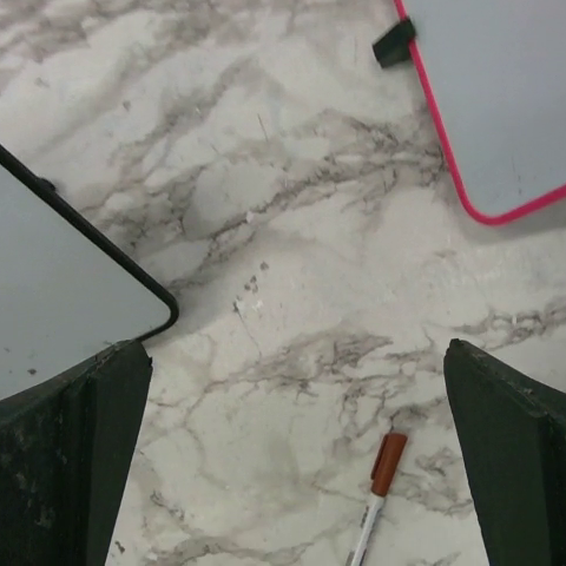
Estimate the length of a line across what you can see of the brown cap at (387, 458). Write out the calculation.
Physical size: about 4.2 cm
Opposite edges: (375, 494), (397, 432)
Apparent size = sqrt((397 - 375)^2 + (494 - 432)^2) = 66 px
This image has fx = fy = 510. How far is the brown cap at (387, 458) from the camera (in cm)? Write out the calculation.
Depth = focal length * physical size / apparent size = 510 * 4.2 / 66 = 32.5 cm
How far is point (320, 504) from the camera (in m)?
0.344
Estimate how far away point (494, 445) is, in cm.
10.7
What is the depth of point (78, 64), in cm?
39.8
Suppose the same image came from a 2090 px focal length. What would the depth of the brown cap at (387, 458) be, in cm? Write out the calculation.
Depth = focal length * physical size / apparent size = 2090 * 4.2 / 66 = 133.0 cm
